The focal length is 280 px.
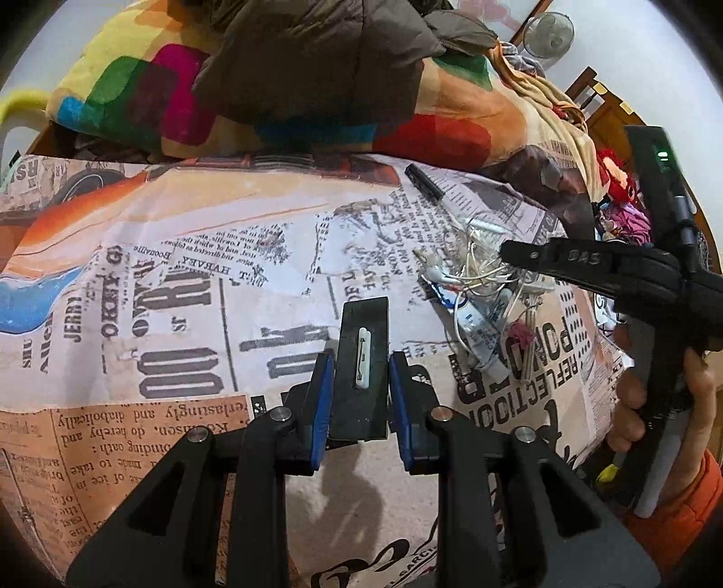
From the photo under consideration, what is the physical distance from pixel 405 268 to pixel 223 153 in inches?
10.23

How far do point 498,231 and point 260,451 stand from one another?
0.29 m

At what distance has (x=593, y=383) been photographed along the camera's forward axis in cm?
24.6

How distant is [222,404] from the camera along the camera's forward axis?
140 mm

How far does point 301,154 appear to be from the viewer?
0.762 ft

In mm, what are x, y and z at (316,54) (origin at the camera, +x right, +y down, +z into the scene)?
(-33, -174, 148)

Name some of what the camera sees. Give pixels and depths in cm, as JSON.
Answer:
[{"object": "small tube", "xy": [478, 334], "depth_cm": 20.9}, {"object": "flat black case", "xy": [361, 406], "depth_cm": 10.9}, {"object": "piled blanket", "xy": [433, 122], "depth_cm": 30.4}, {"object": "newsprint sheet", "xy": [180, 289], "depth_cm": 15.7}]

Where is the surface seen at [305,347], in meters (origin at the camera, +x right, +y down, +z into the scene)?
(-0.035, 0.035, 0.169)

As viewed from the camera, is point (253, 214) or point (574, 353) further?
point (574, 353)

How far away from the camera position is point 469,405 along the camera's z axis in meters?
0.19

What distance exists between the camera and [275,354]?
162 mm

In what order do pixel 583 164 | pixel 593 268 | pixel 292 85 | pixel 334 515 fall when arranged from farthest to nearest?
pixel 583 164 → pixel 292 85 → pixel 334 515 → pixel 593 268

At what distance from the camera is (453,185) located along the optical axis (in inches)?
10.87

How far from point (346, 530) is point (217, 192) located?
0.26 metres

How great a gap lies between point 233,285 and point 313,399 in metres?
0.12

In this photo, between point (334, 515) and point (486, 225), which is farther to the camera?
point (486, 225)

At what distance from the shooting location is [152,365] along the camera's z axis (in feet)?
0.43

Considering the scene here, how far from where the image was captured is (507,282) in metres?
0.24
